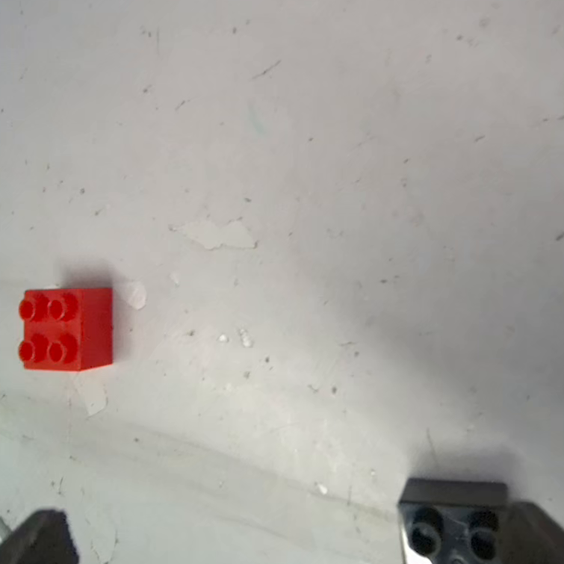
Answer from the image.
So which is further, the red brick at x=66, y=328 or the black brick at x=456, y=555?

The red brick

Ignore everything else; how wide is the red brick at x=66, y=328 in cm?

3.7 cm

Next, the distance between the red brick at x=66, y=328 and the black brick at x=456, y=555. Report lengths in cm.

16.0 cm

